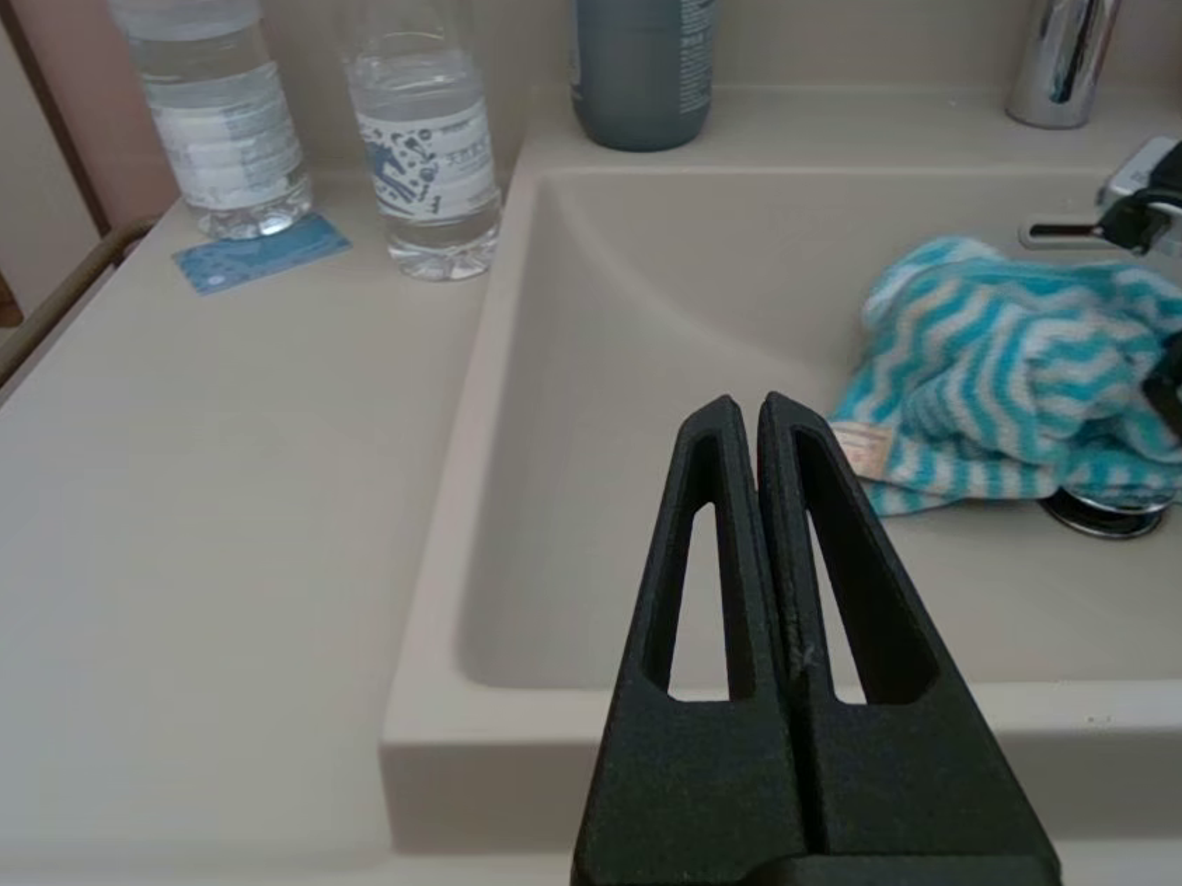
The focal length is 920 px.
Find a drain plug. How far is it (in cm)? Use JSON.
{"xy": [1101, 512], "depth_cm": 43.0}
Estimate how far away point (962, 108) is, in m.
0.52
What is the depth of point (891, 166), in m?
0.47
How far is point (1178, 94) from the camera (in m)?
0.53
